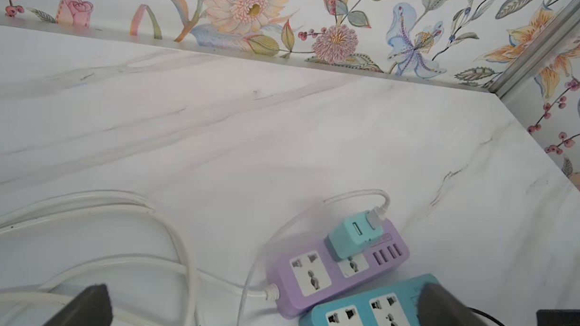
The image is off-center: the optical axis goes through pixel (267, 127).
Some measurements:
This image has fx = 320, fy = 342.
- Relative to the camera, where is the plug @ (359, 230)? Axes are x forward, y left, z up; units are m.
= (0.302, -0.089, -0.095)
